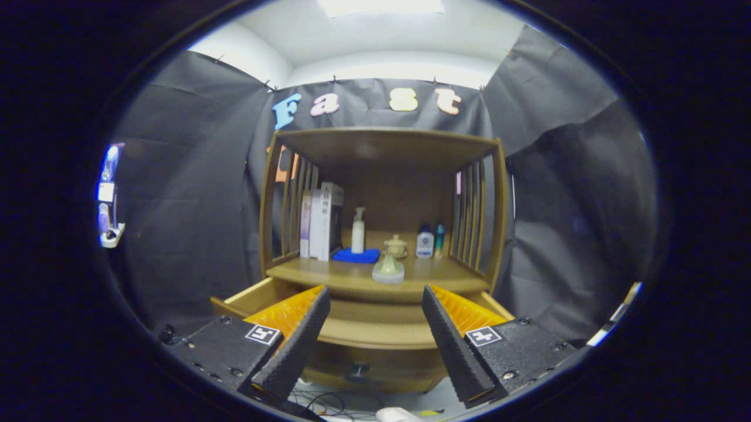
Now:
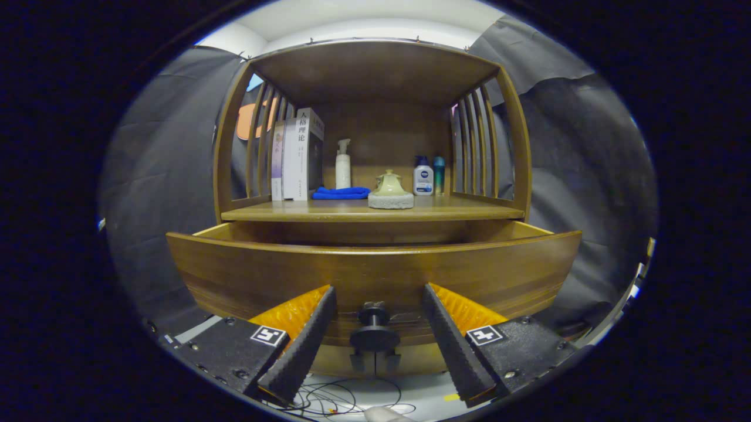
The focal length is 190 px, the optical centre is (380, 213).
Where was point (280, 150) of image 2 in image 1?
[308, 217]
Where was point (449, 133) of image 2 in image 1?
[452, 201]
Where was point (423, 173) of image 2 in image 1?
[425, 240]
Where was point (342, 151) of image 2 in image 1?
[358, 218]
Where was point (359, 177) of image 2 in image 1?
[371, 240]
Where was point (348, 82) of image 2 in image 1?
[365, 157]
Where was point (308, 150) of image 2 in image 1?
[330, 221]
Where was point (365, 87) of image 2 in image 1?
[379, 160]
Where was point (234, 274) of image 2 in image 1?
hidden
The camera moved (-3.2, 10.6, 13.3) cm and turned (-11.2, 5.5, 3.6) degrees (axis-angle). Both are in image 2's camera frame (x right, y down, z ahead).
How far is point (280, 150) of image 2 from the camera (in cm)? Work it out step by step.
Match in image 1: (308, 217)
Lens distortion: too large to triangulate
Depth ≈ 40.4 cm
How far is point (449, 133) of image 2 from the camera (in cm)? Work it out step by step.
Match in image 1: (452, 201)
Lens distortion: too large to triangulate
Depth ≈ 56.0 cm
